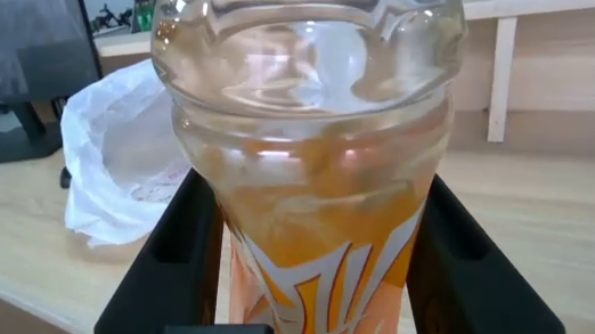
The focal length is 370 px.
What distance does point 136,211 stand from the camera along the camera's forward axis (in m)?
0.464

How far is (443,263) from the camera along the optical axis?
0.081 meters

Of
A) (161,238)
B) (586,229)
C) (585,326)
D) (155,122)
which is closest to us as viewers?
(161,238)

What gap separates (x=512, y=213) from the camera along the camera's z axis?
1.260ft

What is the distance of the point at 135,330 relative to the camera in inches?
2.57

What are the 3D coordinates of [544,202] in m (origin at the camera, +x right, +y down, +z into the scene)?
(0.249, 0.036, 0.390)

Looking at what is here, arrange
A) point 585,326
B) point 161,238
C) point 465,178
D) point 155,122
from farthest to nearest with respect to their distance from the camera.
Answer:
point 155,122, point 465,178, point 585,326, point 161,238

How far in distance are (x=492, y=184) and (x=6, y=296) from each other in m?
0.571

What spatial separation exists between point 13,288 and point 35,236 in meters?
0.100

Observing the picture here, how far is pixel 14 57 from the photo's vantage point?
2.388 feet

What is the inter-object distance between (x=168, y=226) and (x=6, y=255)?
0.544 metres

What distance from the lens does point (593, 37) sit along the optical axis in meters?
0.478

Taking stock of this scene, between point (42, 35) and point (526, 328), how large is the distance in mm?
887

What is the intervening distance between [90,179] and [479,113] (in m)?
0.563

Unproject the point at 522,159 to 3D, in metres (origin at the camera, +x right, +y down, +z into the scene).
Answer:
(0.267, -0.010, 0.458)

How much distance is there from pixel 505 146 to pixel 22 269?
630 mm

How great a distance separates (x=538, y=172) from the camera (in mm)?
432

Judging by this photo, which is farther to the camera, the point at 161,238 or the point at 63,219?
the point at 63,219

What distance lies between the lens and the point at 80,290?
39.9 centimetres

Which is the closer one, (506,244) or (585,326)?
(585,326)

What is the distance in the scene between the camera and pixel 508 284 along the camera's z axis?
76mm

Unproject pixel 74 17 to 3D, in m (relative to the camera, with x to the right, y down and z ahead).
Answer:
(-0.428, -0.286, 0.688)

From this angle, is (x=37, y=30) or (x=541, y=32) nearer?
(x=541, y=32)
